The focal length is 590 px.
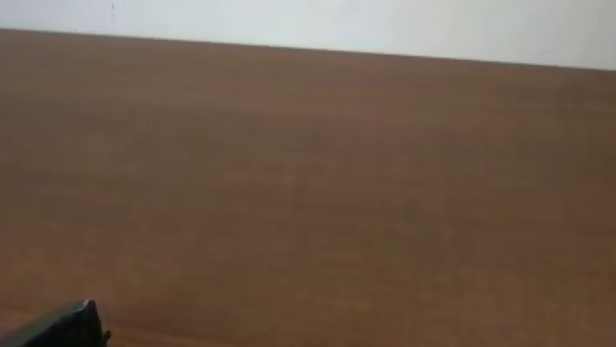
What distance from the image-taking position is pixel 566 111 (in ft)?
1.650

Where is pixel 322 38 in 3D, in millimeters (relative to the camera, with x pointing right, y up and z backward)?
(16, 144, -619)

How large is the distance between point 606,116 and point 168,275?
38.7cm

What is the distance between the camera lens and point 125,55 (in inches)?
24.62

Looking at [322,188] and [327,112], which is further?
[327,112]

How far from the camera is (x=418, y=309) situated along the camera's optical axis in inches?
12.85

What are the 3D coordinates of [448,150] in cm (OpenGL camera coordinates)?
(11.2, 1.8, -45.7)

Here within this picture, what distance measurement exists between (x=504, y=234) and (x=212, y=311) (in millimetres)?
187

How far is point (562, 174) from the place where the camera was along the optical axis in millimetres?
425

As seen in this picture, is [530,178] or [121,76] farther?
[121,76]

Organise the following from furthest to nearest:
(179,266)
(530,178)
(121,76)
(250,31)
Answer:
(250,31) > (121,76) > (530,178) > (179,266)

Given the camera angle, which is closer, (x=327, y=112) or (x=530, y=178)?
(x=530, y=178)

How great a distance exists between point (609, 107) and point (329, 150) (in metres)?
0.266

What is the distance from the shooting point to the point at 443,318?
320 mm

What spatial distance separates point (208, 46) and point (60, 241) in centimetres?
31.1

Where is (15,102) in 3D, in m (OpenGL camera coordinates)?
(-0.256, 0.065, -0.547)

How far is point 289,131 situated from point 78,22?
32.4 cm

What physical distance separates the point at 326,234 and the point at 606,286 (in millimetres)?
172

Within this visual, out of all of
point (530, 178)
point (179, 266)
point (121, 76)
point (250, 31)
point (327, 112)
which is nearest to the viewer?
point (179, 266)

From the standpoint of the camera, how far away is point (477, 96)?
530 mm

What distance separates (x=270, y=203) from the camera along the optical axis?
0.411 meters

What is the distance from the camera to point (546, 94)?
1.739ft

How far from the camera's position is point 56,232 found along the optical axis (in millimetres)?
396
